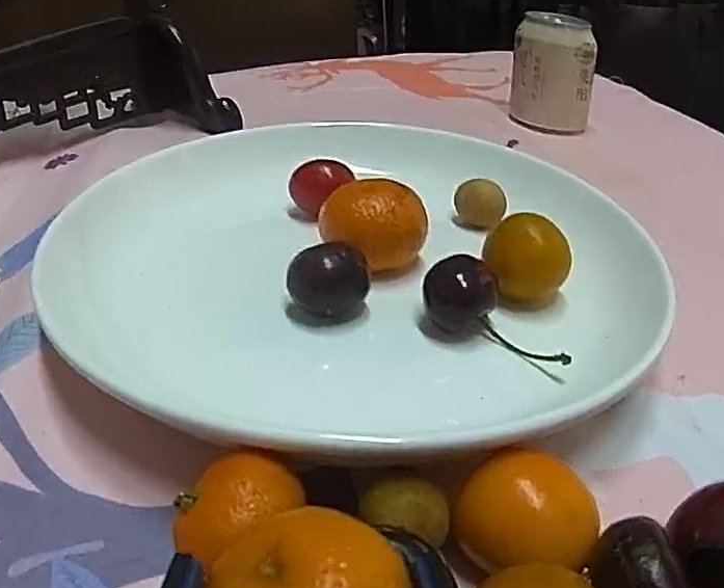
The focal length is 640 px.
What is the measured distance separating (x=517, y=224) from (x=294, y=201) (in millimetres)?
129

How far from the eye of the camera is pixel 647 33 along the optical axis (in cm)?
133.2

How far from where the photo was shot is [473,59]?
0.668 meters

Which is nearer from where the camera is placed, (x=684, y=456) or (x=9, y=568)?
(x=9, y=568)

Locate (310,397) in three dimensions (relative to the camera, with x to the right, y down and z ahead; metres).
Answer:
(-0.017, 0.034, 0.208)

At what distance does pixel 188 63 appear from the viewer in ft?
1.450

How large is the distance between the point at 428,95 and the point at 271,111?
139 millimetres

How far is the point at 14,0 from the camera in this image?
1.191 ft

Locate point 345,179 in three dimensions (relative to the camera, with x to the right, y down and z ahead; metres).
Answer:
(-0.007, -0.056, 0.306)

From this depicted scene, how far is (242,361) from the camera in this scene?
22.3 centimetres

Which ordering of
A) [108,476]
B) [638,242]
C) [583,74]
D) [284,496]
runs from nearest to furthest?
1. [284,496]
2. [108,476]
3. [638,242]
4. [583,74]

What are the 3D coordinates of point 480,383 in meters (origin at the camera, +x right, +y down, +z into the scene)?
(0.041, 0.030, 0.216)

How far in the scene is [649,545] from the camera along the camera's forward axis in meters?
0.129

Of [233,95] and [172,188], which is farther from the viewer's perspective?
[233,95]

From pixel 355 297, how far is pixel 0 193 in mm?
284

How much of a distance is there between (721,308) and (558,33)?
0.257 metres

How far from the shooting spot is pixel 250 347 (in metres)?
0.230

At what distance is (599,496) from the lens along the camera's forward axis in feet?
0.605

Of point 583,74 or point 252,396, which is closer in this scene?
point 252,396

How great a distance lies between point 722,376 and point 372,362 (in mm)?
147

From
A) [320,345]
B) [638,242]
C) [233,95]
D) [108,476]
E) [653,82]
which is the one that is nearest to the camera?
[108,476]

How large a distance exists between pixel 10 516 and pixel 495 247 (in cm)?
20.0

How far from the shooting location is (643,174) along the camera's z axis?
16.29 inches
